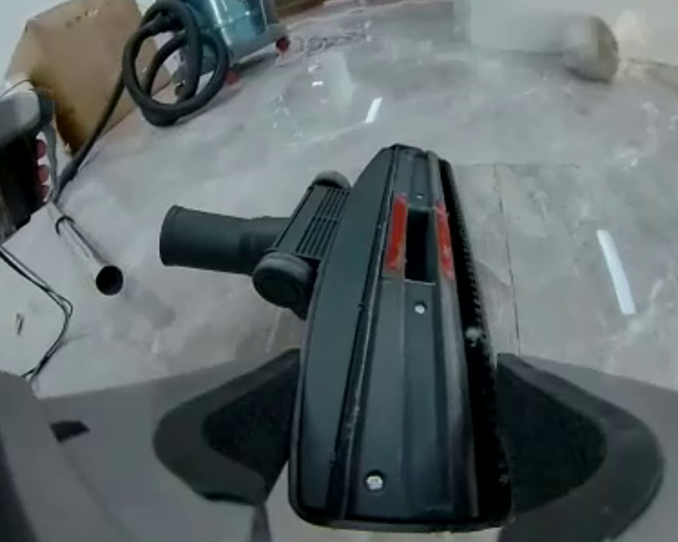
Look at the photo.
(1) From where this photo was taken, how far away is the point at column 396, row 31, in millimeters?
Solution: approx. 637 millimeters
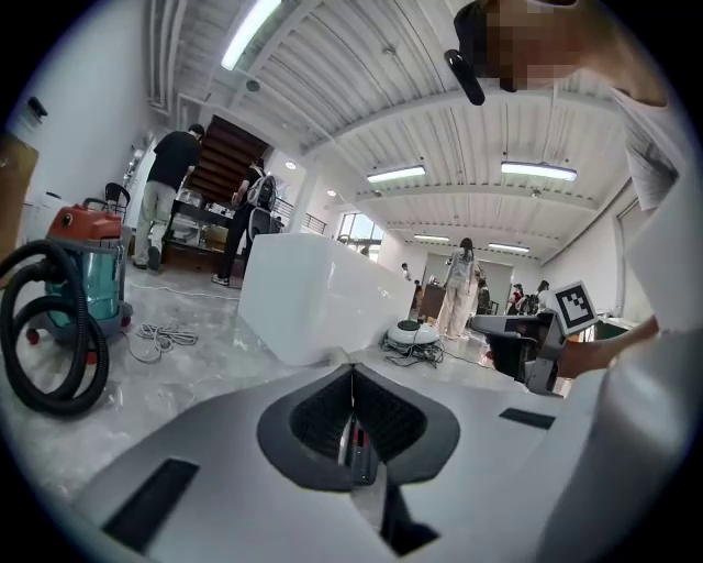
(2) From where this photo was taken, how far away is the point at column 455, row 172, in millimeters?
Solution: approx. 2466 millimeters
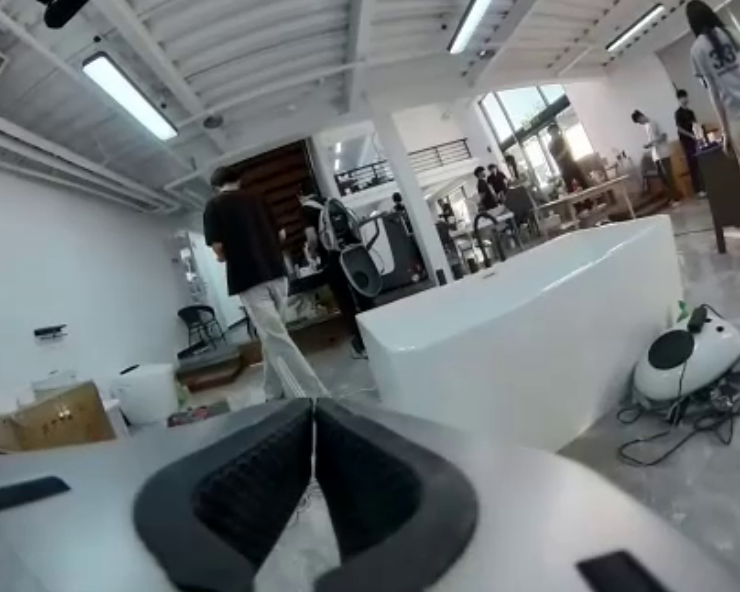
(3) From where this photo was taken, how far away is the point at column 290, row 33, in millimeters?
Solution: approx. 1701 millimeters
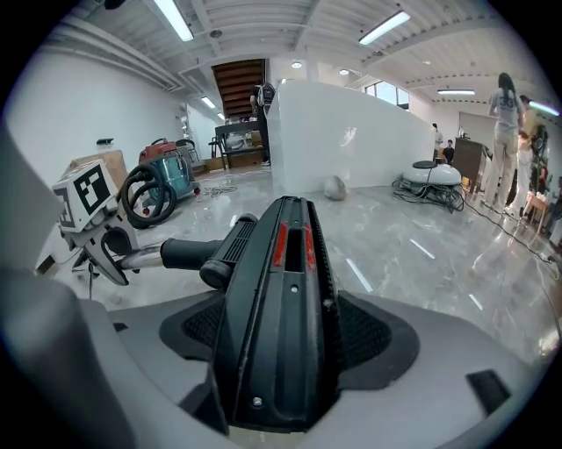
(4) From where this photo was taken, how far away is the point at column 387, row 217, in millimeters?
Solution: approx. 414 millimeters
